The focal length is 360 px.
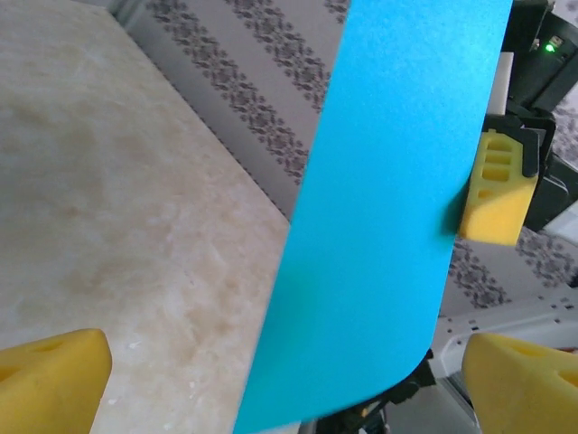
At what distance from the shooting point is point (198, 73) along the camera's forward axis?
2.474 feet

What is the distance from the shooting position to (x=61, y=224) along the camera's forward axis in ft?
1.16

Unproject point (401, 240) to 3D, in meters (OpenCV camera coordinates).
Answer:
(0.048, 0.008, 0.144)

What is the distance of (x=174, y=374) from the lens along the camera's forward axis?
35.0 centimetres

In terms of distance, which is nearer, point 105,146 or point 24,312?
point 24,312

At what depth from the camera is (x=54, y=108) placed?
0.43m

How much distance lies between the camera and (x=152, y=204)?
1.525 ft

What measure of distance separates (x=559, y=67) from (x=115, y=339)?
414 millimetres

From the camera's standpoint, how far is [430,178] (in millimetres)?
146

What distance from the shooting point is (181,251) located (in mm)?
458

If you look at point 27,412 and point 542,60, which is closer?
point 27,412

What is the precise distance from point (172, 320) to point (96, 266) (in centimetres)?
9.7

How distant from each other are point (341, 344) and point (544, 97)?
0.24 metres

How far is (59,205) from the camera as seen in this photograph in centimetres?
36.2

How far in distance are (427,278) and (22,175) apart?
38.4cm

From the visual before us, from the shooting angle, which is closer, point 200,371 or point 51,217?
point 51,217

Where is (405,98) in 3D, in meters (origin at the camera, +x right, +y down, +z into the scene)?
(0.048, -0.048, 0.138)

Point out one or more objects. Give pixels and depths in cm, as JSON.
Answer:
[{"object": "paper", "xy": [389, 208], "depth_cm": 14.2}]
